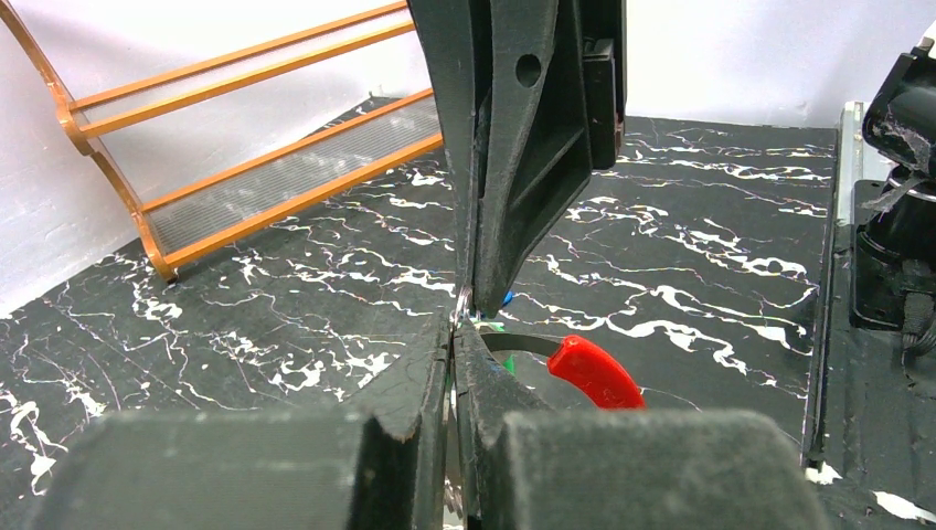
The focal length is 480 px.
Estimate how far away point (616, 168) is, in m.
0.544
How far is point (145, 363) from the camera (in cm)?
41.1
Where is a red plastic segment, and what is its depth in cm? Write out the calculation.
Position in the image: (594, 371)
Opposite edges: (588, 395), (613, 358)
Size in pixels = sqrt((613 - 588)^2 + (395 - 358)^2) = 45 px
Actual size ≈ 1.8 cm
Depth = focal length * actual size / size in pixels = 480 * 1.8 / 45 = 19.2 cm
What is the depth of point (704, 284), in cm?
38.3
